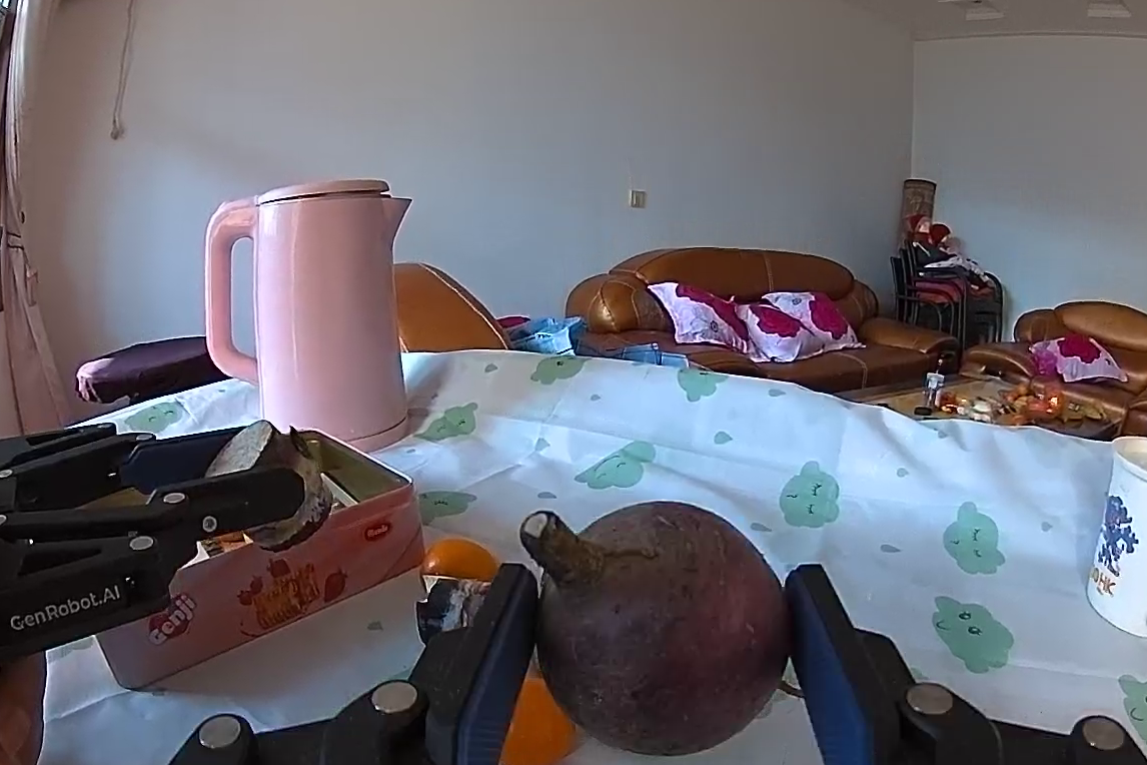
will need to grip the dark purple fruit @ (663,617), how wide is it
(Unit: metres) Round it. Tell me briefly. For the dark purple fruit @ (663,617), the width is 0.04 metres.
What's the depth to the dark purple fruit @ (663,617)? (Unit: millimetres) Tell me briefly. The dark purple fruit @ (663,617) sits 95 millimetres from the camera.
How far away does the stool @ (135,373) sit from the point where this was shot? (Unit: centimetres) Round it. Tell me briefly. The range from the camera to the stool @ (135,373) is 144 centimetres.
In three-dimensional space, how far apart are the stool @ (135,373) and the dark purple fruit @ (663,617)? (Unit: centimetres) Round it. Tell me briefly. Taking depth into account, the stool @ (135,373) and the dark purple fruit @ (663,617) are 215 centimetres apart.
